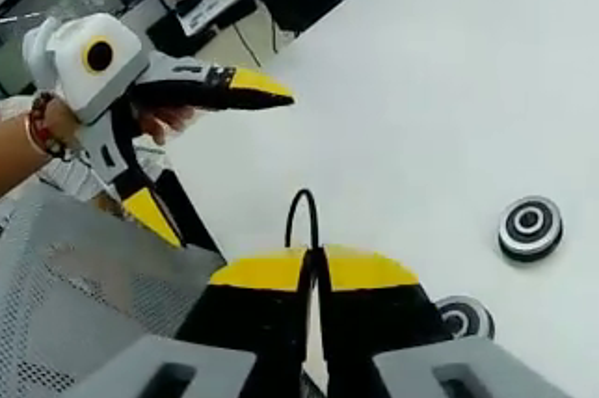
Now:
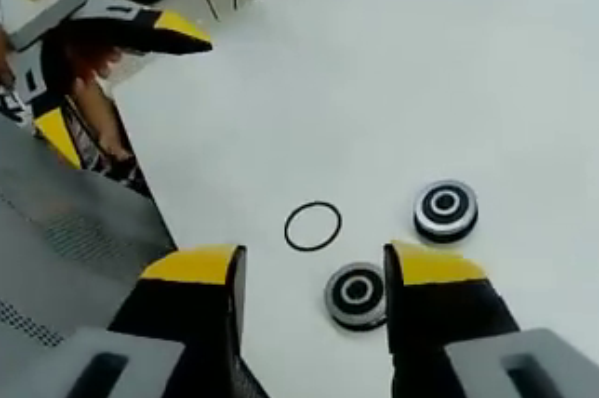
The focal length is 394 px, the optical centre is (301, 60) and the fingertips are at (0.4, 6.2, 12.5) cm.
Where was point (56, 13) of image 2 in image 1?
[121, 82]
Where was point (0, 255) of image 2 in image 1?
[77, 332]
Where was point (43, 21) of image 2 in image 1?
[109, 92]
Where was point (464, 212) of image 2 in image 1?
[549, 228]
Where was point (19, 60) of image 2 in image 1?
[90, 135]
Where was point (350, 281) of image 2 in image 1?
[446, 316]
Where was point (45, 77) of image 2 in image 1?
[121, 151]
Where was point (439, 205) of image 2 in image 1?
[523, 224]
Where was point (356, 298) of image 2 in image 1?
[453, 332]
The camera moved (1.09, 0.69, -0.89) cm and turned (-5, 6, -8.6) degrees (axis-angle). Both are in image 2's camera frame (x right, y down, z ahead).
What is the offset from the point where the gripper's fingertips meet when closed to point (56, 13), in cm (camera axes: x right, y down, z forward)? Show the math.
Same point in image 1: (121, 82)
Lens distortion: too large to triangulate
Depth ≈ 26.9 cm
Right of the camera ≈ -19.5 cm
Down from the camera ≈ -3.7 cm
Offset = (right, down, depth) - fingertips = (-19.5, -3.7, 26.9) - (0.4, 6.2, 12.5) = (-19.9, -9.9, 14.4) cm
Between the fingers? no
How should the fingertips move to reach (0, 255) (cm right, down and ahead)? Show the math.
Same point in image 1: (77, 332)
Lens distortion: too large to triangulate
Depth ≈ 16.4 cm
Right of the camera ≈ -18.2 cm
Down from the camera ≈ 11.9 cm
Offset = (right, down, depth) - fingertips = (-18.2, 11.9, 16.4) - (0.4, 6.2, 12.5) = (-18.6, 5.7, 3.9) cm
Between the fingers? no
